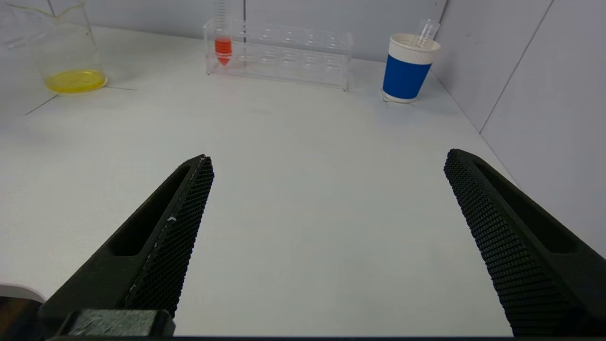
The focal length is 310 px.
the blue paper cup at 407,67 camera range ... 46.1 cm
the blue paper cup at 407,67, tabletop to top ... 8.9 cm
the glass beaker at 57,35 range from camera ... 37.5 cm
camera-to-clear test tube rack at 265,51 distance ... 54.4 cm
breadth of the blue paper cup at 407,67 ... 6.3 cm
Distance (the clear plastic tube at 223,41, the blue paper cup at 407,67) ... 29.2 cm
